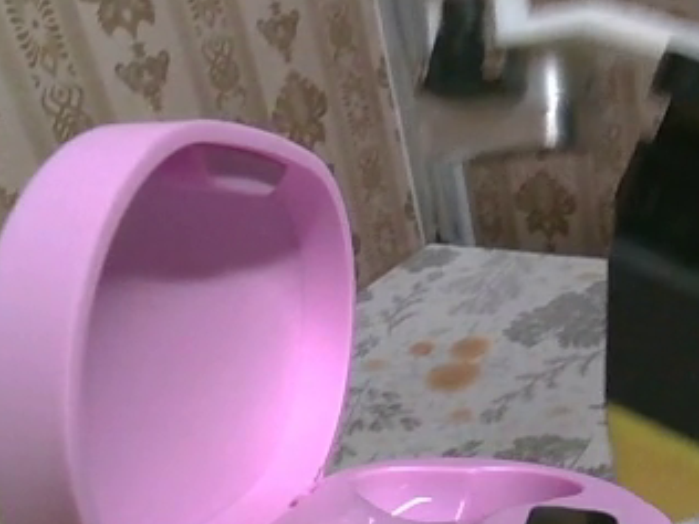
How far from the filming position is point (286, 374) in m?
0.104

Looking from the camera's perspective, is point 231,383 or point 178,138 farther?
point 231,383

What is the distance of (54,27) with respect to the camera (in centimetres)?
60.8

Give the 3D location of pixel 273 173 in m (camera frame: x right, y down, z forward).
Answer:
(-0.008, -0.009, 0.092)

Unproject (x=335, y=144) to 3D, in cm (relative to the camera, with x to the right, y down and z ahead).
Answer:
(-1.1, -10.6, 81.3)

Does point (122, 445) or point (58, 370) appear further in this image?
point (122, 445)

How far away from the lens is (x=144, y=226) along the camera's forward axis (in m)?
0.080

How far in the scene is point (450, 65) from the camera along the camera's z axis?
20.0 centimetres

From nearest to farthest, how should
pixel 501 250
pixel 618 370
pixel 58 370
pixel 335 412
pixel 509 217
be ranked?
pixel 58 370
pixel 335 412
pixel 618 370
pixel 501 250
pixel 509 217

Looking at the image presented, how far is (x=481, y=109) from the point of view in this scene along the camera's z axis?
20.6cm

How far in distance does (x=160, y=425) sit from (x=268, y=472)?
0.061 feet

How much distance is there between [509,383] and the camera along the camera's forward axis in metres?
0.588

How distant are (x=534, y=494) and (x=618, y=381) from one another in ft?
0.309

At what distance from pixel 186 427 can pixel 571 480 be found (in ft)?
0.132

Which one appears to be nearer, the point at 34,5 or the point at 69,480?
the point at 69,480

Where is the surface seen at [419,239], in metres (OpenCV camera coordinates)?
(0.075, -0.022, 0.914)

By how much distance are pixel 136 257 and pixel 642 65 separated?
0.138 meters

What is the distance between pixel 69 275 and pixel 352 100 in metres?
0.782

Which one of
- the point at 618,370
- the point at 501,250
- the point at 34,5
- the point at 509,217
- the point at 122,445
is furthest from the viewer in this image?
the point at 509,217

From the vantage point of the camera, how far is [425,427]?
55.7 cm

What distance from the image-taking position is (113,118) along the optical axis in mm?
643

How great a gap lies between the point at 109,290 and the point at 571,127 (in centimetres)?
15.3

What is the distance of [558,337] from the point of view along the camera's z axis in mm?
630
